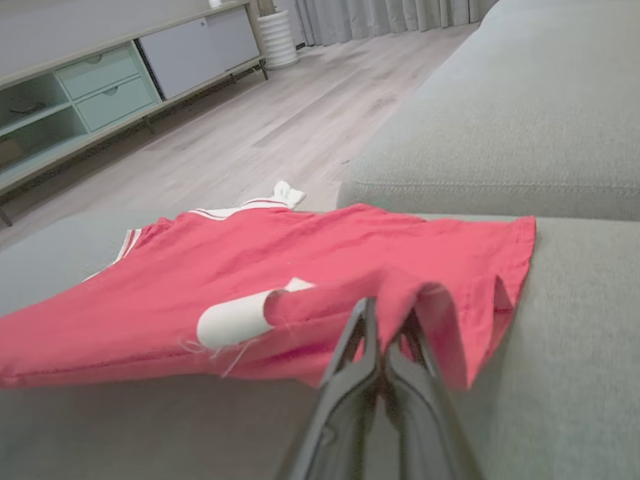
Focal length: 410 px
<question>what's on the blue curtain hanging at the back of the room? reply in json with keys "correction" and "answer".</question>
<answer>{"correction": "the curtain at the back is grey, not blue", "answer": "no clear pattern, just vertical folds"}</answer>
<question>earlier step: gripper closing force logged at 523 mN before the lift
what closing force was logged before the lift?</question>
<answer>the logged closing force was 523 mN.</answer>
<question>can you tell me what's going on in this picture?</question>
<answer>a gripper is pinching the edge of a piece of red clothing with white trim that's laid out on a grey sofa in a living room.</answer>
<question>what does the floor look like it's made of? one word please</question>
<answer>wood</answer>
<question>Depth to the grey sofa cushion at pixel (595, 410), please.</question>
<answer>Roughly 18.4cm from the viewpoint.</answer>
